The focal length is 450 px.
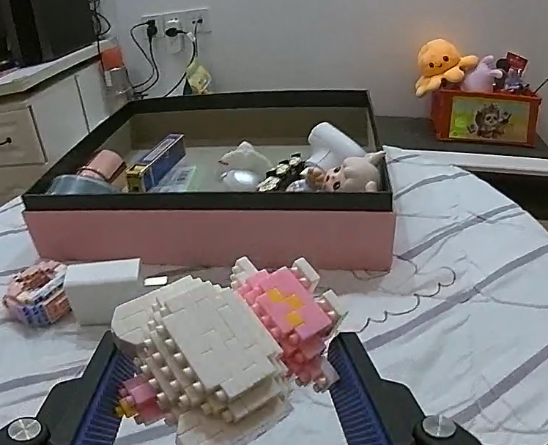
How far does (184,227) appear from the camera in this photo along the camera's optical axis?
303 millimetres

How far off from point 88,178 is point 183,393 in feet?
0.936

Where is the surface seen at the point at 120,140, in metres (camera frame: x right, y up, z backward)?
(-0.168, 0.092, -0.475)

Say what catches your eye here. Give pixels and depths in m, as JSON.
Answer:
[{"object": "pink box", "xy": [208, 233], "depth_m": 0.302}, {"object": "striped tablecloth", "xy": [457, 351], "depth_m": 0.230}, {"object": "white cube", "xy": [103, 289], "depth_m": 0.253}]

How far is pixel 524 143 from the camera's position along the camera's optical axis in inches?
47.37

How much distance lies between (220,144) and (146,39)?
1153 millimetres

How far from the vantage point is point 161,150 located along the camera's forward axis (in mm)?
361

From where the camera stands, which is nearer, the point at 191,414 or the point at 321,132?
the point at 191,414

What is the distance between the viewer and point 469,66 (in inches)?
45.77

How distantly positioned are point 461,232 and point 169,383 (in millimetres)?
288

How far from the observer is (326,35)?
53.09 inches

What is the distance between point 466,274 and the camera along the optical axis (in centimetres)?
28.3

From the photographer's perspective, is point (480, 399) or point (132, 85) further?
point (132, 85)

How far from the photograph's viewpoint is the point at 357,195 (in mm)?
278

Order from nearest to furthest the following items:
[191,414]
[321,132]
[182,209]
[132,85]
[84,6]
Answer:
[191,414]
[182,209]
[321,132]
[84,6]
[132,85]

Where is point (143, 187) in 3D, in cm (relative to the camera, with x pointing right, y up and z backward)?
(-9.8, 2.7, -33.3)

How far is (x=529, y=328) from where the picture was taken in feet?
0.772

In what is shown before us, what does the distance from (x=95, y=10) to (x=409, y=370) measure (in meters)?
1.602
